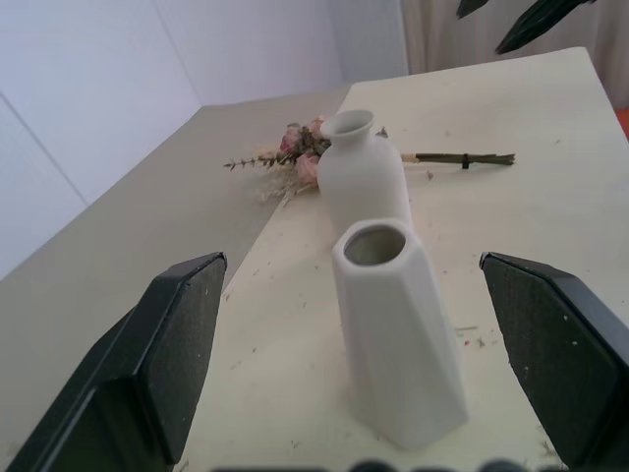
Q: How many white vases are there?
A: There are two white vases.
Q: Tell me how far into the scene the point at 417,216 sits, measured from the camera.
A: The point at 417,216 sits 41.8 centimetres from the camera.
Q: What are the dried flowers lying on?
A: Table
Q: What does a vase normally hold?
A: Flowers
